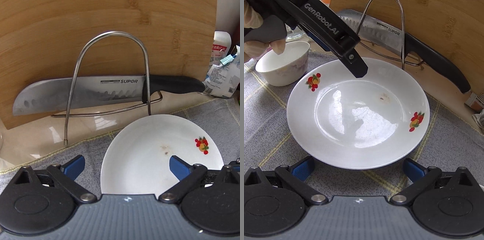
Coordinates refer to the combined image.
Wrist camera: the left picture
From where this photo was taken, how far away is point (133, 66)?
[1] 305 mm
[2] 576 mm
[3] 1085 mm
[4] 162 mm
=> [4]
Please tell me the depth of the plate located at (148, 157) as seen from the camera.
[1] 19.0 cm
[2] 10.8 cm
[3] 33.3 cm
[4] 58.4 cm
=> [1]
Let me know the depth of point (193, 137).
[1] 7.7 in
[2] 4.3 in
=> [1]
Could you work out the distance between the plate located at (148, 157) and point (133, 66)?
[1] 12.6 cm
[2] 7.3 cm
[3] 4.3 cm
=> [1]
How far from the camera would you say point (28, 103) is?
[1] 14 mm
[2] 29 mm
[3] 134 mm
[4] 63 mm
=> [3]
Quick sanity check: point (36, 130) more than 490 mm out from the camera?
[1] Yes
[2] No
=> [2]
